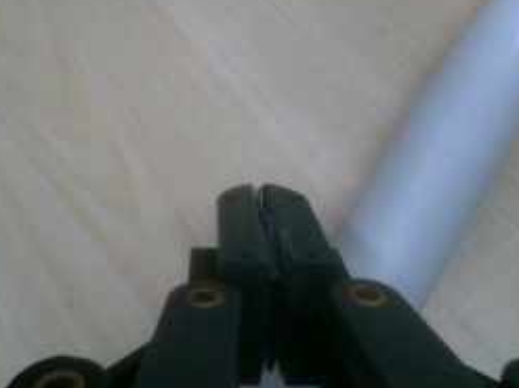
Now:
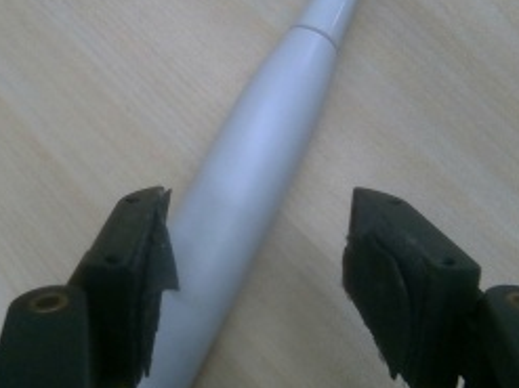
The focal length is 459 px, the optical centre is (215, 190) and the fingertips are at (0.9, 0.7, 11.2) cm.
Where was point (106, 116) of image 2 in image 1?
[290, 54]
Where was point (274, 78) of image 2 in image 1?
[488, 27]
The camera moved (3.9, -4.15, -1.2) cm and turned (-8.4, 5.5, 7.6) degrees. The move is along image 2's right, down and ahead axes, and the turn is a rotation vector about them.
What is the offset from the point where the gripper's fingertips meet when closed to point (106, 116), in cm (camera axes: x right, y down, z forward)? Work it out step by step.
In image 1: (290, 54)
Lens distortion: small
Corrected for the turn = (290, 54) rotated by (8.4, -5.5, -7.6) degrees = (224, -28)
Disparity in y = -28 - 116 = -144 px
Pixels from centre = -28 - 190 = -218 px
Depth = (focal length · move down - pixels from centre · move ahead) / disparity = (459 · (-4.15) - (-218) · (-1.2)) / (-144) = (-1904.85 - 261.6) / (-144) = -2166.45 / (-144) = 15.0 cm
Right of the camera = (x - centre x) · depth / focal length = (106 - 215) · 15.0 / 459 = -3.6 cm
Down from the camera = (y - centre y) · depth / focal length = (116 - 190) · 15.0 / 459 = -2.4 cm
From the fingertips = (right, down, depth) - fingertips = (-3.6, -2.4, 15.0) - (0.9, 0.7, 11.2) = (-4.5, -3.1, 3.8) cm
If I closed now, would that point be between the fingertips? no
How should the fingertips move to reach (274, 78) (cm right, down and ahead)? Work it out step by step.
In image 1: (488, 27)
Lens distortion: small
Corrected for the turn = (488, 27) rotated by (8.4, -5.5, -7.6) degrees = (420, -76)
Disparity in y = -76 - 78 = -154 px
Pixels from centre = -76 - 190 = -266 px
Depth = (focal length · move down - pixels from centre · move ahead) / disparity = (459 · (-4.15) - (-266) · (-1.2)) / (-154) = (-1904.85 - 319.2) / (-154) = -2224.05 / (-154) = 14.4 cm
Right of the camera = (x - centre x) · depth / focal length = (274 - 215) · 14.4 / 459 = 1.9 cm
Down from the camera = (y - centre y) · depth / focal length = (78 - 190) · 14.4 / 459 = -3.5 cm
From the fingertips = (right, down, depth) - fingertips = (1.9, -3.5, 14.4) - (0.9, 0.7, 11.2) = (1.0, -4.2, 3.2) cm
If I closed now, would that point be between the fingertips? no
